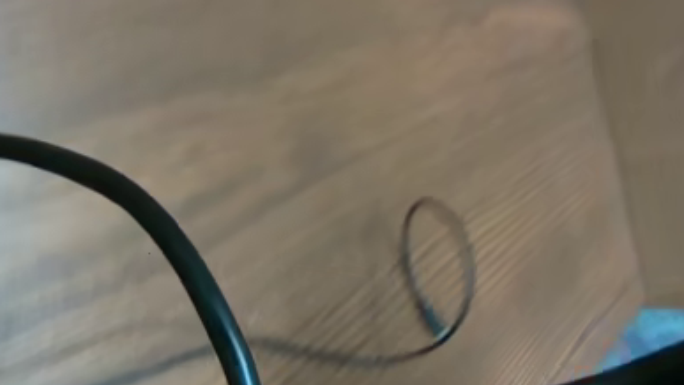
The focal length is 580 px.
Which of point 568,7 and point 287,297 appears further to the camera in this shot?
point 568,7

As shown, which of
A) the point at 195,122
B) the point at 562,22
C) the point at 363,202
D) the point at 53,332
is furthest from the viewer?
the point at 562,22

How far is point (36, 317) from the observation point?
26.1 centimetres

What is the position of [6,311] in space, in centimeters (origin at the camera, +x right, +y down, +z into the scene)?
(-15.9, 5.6, 25.1)

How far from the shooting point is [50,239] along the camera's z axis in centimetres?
27.1

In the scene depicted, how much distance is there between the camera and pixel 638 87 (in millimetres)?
764

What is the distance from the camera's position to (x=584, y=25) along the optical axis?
30.47 inches

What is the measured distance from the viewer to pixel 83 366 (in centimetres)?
27.5

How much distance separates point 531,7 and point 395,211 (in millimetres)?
341

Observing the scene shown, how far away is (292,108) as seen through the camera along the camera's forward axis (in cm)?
40.1

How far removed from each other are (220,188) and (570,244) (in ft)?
1.560

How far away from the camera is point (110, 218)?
0.968 feet

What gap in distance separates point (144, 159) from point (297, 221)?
0.119m

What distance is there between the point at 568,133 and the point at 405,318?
14.34 inches

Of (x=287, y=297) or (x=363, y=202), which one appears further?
(x=363, y=202)

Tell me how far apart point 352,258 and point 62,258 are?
0.701 feet

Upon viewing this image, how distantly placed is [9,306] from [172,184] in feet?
0.363

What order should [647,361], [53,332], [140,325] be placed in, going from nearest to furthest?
1. [647,361]
2. [53,332]
3. [140,325]

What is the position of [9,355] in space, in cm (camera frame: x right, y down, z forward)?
(-15.7, 7.7, 25.0)

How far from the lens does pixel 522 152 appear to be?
2.056 ft

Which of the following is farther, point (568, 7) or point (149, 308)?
point (568, 7)

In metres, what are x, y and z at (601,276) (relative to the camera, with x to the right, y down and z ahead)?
(0.313, 0.104, 0.740)

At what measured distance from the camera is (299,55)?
41.2cm
